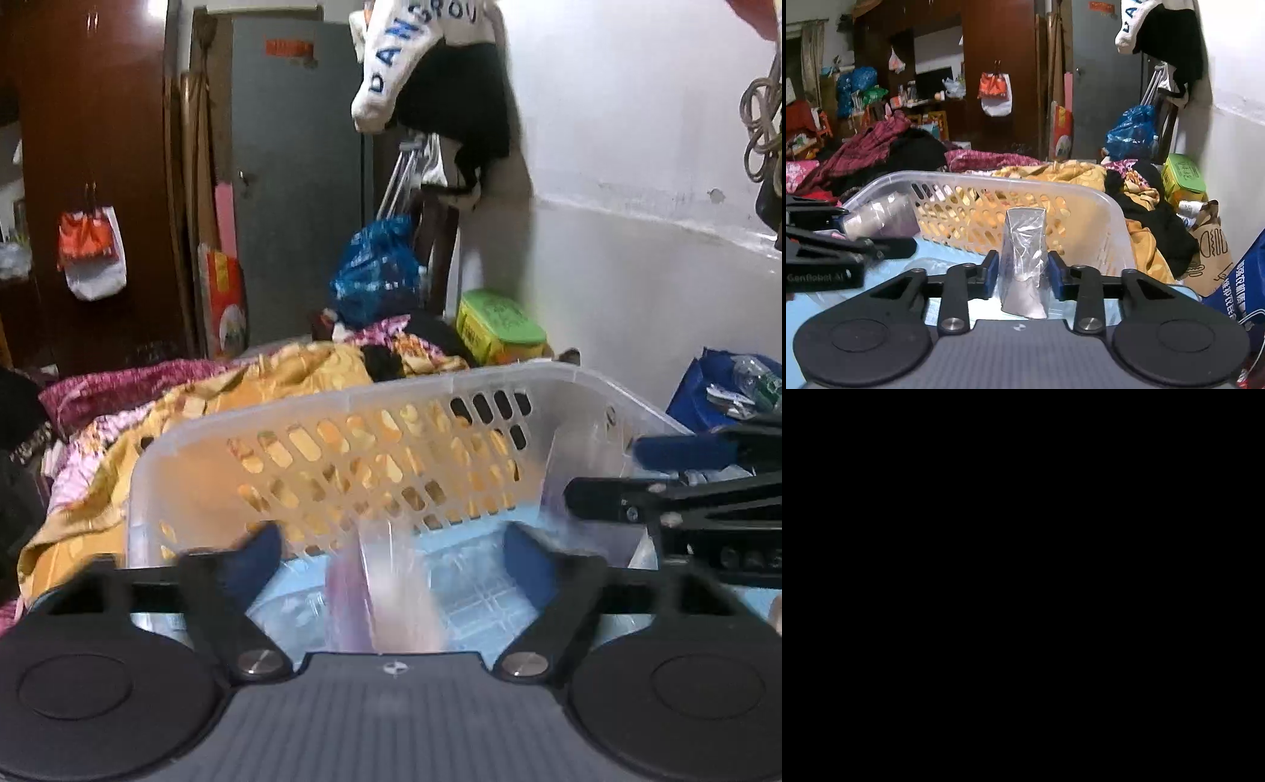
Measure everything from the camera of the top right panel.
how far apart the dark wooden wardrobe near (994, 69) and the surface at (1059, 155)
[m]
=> The straight-line distance between the dark wooden wardrobe near (994, 69) and the surface at (1059, 155) is 1.120 m.
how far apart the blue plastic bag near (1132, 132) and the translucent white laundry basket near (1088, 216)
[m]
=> The straight-line distance between the blue plastic bag near (1132, 132) and the translucent white laundry basket near (1088, 216) is 1.231 m.
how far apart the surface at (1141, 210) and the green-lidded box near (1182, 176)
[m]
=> The straight-line distance between the surface at (1141, 210) and the green-lidded box near (1182, 176) is 0.290 m.
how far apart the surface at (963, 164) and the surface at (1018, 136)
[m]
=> The straight-line distance between the surface at (963, 164) and the surface at (1018, 136) is 1.246 m.
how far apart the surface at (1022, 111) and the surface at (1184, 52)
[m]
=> The straight-line distance between the surface at (1022, 111) and the surface at (1184, 52) is 1.657 m.
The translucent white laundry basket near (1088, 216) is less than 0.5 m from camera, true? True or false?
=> true
